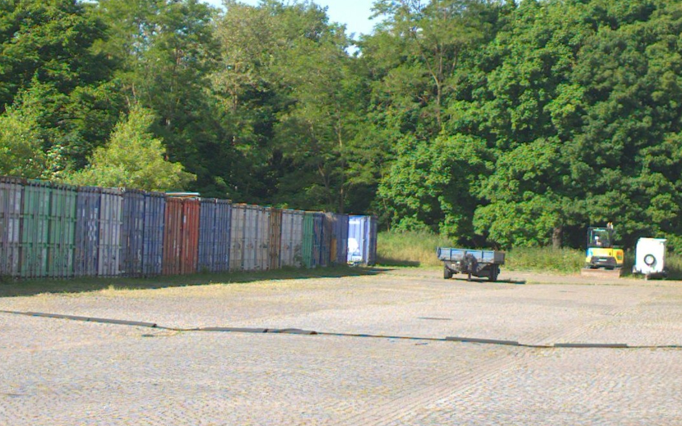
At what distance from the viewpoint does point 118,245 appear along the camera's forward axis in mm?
61588

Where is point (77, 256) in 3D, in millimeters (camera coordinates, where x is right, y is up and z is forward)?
(-6832, -1139, 57409)

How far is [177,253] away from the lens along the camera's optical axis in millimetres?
68349

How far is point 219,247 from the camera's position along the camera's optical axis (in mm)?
74025

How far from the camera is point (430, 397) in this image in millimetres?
22703

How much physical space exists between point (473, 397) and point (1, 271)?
98.6ft

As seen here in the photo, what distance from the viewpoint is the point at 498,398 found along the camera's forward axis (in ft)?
75.5

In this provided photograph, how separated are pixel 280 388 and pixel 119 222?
3923 centimetres

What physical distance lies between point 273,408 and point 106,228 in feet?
132

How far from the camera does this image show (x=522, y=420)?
788 inches

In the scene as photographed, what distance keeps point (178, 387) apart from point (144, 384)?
346 mm

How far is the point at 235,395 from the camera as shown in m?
21.5

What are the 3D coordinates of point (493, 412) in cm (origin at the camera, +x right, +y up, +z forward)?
(146, -189, 2114)

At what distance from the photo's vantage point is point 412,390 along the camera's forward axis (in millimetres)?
23713

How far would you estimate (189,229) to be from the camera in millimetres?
69505

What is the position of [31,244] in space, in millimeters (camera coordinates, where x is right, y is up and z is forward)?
(-7511, -742, 53542)

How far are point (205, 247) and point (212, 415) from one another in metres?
53.2
